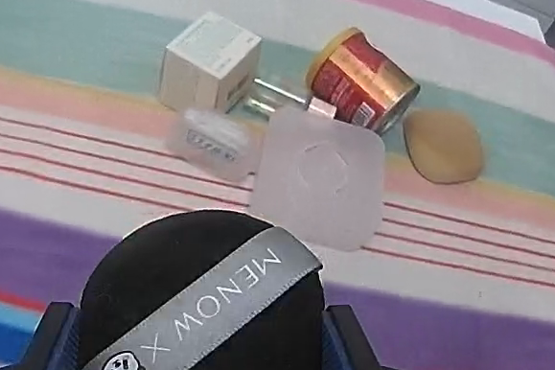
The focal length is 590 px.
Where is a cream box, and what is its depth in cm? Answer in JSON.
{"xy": [209, 74], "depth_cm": 35.4}
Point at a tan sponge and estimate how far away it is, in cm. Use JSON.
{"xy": [443, 147], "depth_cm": 39.9}
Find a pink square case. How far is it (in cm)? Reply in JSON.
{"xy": [318, 188], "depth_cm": 35.1}
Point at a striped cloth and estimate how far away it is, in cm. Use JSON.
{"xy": [7, 232], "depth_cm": 33.2}
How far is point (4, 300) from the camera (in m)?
0.31
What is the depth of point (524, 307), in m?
0.35
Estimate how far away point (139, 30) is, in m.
0.44
